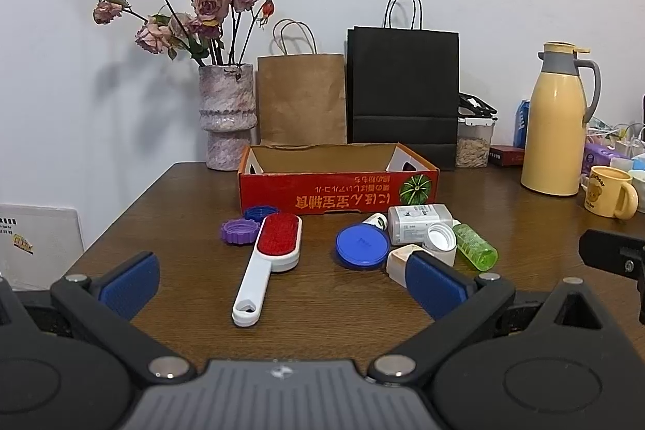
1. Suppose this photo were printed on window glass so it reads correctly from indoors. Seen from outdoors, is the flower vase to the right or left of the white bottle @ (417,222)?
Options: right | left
right
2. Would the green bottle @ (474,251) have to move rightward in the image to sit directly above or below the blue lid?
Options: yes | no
no
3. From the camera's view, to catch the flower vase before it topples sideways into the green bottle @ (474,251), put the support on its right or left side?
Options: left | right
right
